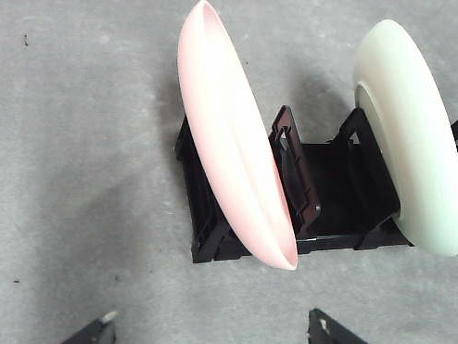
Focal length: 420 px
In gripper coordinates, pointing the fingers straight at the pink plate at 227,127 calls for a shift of 1cm right and 4cm up.
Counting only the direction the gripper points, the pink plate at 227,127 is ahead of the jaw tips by 13cm.
